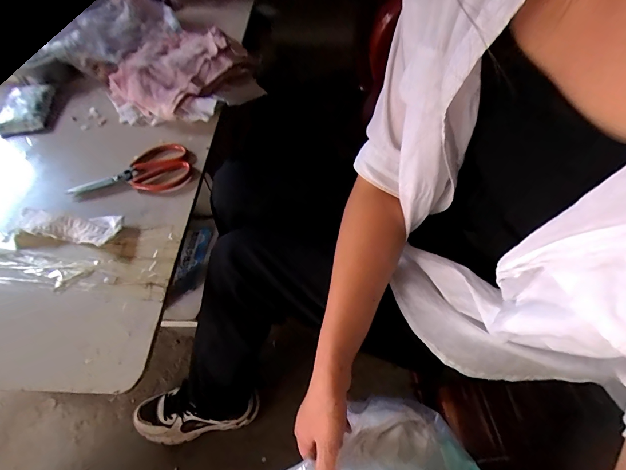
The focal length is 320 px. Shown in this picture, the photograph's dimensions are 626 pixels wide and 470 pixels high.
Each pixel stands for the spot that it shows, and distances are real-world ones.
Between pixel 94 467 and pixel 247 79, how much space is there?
884 millimetres

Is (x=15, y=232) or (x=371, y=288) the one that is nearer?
(x=371, y=288)

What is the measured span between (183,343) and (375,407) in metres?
0.539

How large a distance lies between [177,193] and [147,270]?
14.1cm

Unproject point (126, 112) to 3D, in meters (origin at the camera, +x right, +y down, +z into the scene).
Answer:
(-0.358, -0.235, 0.625)

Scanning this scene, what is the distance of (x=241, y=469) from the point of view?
0.683 m

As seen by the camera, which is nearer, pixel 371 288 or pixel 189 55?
pixel 371 288

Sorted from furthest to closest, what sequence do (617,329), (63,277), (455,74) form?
(63,277) > (455,74) > (617,329)

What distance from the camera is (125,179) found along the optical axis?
541 millimetres

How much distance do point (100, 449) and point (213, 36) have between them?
2.998 feet

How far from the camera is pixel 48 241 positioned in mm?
479

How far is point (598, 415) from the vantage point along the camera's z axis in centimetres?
46.5

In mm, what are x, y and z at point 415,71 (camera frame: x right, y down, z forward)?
(84, -134, 268)

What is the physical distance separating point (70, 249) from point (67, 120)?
0.916 ft

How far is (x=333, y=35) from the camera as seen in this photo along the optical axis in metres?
1.692

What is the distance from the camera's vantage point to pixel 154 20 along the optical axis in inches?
30.84

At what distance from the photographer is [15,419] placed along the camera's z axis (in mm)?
718

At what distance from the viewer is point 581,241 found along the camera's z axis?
200 mm

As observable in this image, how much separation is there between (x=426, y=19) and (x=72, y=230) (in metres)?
0.518

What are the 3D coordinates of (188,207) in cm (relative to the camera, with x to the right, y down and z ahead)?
(-19.7, -4.4, 51.3)

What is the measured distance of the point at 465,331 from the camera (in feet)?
1.228

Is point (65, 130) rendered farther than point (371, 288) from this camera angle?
Yes

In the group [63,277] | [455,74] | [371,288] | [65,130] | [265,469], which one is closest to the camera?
[455,74]
